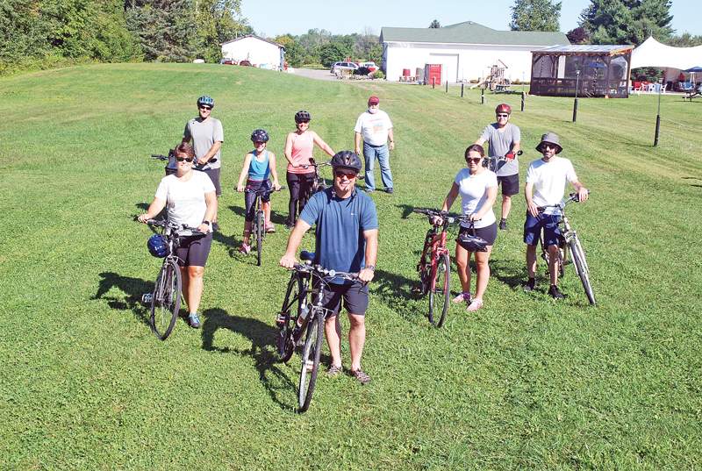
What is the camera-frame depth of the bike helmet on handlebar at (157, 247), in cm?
634.8
